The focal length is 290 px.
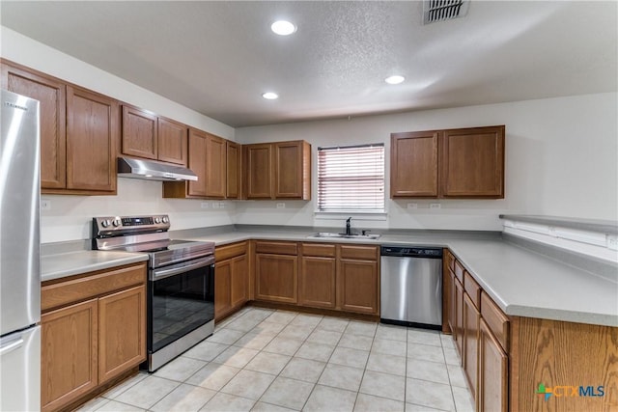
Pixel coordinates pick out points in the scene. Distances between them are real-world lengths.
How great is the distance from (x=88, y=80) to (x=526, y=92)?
4.18m

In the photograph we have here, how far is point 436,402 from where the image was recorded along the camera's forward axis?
197 centimetres

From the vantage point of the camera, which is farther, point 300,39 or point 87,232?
point 87,232

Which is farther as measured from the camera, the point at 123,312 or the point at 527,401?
the point at 123,312

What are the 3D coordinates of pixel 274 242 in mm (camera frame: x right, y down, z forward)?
(-437, 467, 3715)

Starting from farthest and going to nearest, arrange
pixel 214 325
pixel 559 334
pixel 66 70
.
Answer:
pixel 214 325 → pixel 66 70 → pixel 559 334

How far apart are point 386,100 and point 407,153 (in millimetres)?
654

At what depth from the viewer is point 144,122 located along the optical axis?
2705 mm

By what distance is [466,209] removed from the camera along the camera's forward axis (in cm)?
353

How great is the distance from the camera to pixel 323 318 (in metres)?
3.47

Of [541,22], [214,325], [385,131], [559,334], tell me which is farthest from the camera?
[385,131]

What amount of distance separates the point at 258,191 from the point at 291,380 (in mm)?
2497

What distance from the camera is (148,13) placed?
1.79 metres

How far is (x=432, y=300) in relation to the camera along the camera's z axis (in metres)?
3.09

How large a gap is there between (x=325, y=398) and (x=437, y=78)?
9.25 feet

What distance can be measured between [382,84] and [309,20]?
4.02 ft

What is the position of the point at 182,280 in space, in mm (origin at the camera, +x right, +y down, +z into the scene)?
(-1124, 663, 2602)

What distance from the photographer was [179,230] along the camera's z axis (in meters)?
3.44

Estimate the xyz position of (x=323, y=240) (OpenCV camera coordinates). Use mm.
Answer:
(168, 416, 3488)

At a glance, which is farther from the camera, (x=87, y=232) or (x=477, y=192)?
(x=477, y=192)

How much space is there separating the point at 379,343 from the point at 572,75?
3.04m

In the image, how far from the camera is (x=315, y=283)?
11.6 ft

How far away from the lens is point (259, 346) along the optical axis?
9.03ft
